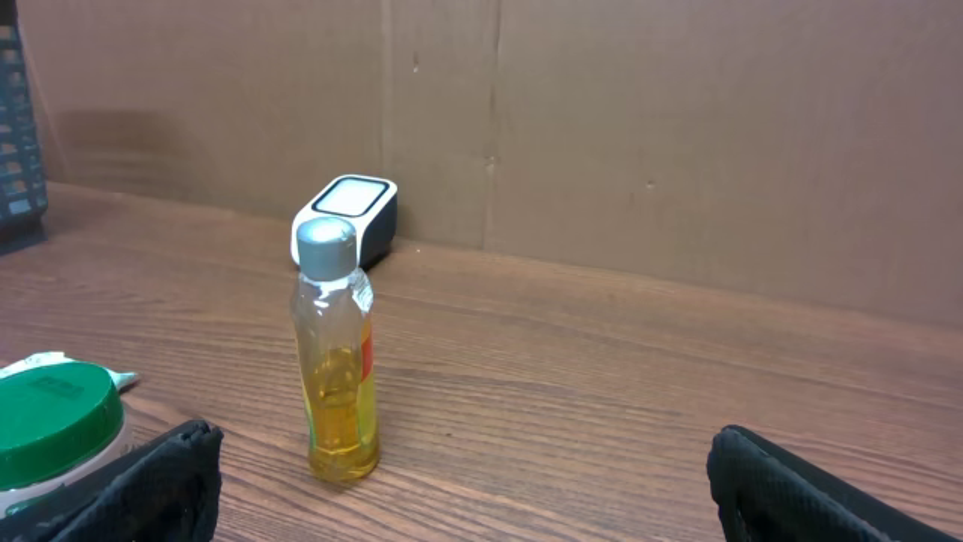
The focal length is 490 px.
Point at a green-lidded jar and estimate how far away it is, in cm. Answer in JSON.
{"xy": [65, 429], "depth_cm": 22.7}
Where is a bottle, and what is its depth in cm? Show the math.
Position in the image: (333, 298)
Opposite edges: (298, 350), (371, 347)
Span in pixels = sqrt((371 - 298)**2 + (350 - 347)**2) = 73 px
Actual span ~ 4.0 cm
Distance = focal length * actual span / span in pixels = 490 * 4.0 / 73 = 26.8 cm
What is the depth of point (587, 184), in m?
0.590
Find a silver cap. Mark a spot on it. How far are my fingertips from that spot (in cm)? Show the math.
Where the fingertips would meet: pixel (476, 448), depth ~ 9.5 cm
Silver cap: pixel (325, 234), depth ~ 25.4 cm
Ahead = object depth - fingertip depth = 25.4 - 9.5 = 15.9 cm
Right of the fingertips ~ -7.8 cm
Down from the fingertips ~ -5.3 cm
Total distance = sqrt(ahead**2 + right**2 + down**2) = sqrt(15.9**2 + (-7.8)**2 + (-5.3)**2) = 18.5 cm
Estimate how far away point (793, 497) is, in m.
0.071
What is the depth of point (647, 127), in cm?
54.7
